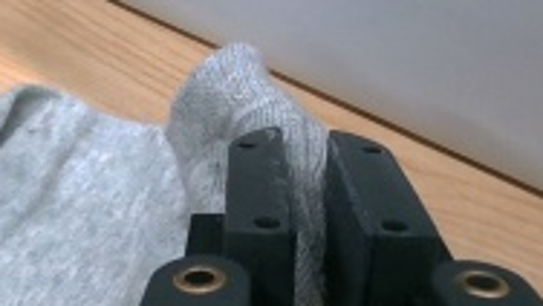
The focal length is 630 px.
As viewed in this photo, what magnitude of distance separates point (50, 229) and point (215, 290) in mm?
123

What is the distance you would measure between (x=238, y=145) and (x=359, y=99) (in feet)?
0.348

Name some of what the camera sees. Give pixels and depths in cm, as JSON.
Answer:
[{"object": "white tray", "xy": [535, 33], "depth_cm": 13.7}, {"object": "sock", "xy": [76, 217], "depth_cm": 17.7}]

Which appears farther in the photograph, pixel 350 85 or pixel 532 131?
pixel 350 85

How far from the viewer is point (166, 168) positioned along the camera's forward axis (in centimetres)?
18.5

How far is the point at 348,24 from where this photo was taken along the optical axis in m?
0.172

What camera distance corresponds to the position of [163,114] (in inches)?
8.20

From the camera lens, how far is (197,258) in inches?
2.72

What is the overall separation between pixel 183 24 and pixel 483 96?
0.366 ft

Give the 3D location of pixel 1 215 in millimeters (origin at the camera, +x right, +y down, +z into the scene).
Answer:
(-77, 18, 177)

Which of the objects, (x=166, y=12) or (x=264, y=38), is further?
(x=166, y=12)

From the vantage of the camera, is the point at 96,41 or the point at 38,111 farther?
the point at 96,41

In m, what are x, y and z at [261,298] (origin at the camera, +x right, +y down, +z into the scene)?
(-0.001, 0.018, 0.075)

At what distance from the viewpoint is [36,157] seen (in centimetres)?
18.7

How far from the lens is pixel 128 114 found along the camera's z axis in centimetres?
21.0

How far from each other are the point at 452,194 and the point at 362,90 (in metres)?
0.040

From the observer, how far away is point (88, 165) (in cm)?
18.7

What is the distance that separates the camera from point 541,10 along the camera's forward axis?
0.132 metres
